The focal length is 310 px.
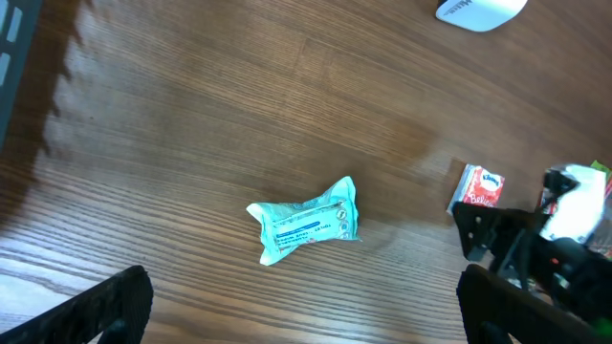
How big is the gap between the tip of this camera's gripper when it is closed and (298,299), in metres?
0.321

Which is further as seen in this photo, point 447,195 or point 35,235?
point 447,195

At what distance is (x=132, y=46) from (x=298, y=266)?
0.304 meters

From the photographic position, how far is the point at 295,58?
0.355m

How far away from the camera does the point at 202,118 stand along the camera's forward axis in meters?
0.336

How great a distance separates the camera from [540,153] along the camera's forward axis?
1.533ft

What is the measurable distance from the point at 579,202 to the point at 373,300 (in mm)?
257

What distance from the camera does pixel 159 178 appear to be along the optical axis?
13.04 inches

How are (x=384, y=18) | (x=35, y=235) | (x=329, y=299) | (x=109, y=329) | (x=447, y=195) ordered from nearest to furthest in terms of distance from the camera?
1. (x=109, y=329)
2. (x=35, y=235)
3. (x=384, y=18)
4. (x=329, y=299)
5. (x=447, y=195)

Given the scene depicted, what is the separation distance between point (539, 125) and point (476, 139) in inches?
4.59

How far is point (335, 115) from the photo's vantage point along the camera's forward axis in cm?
37.4

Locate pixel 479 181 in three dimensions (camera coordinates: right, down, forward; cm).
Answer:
(24.1, 1.2, 43.3)

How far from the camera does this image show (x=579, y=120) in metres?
0.481

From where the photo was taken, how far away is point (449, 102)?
41.5 centimetres

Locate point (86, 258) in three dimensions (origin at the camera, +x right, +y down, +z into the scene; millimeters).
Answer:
(-232, 90, 322)

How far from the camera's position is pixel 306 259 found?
1.267 feet

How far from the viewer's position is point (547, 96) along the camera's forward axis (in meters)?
0.458

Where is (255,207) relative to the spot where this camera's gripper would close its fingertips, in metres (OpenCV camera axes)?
(-0.054, 0.004, 0.236)

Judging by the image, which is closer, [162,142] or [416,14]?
[162,142]

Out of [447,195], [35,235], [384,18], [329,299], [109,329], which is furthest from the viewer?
[447,195]

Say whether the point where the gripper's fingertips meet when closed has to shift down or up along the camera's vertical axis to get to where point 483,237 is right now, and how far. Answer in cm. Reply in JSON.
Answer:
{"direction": "down", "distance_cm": 3.5}

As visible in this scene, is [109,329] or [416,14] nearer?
[109,329]

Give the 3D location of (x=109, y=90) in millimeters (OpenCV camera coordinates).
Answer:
(-200, -83, 310)

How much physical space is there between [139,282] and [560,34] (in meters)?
0.604

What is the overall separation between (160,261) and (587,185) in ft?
1.445

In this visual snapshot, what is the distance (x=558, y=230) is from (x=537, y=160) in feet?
0.709

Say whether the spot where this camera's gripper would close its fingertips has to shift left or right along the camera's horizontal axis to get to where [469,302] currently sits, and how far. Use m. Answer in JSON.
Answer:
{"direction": "right", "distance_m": 0.048}
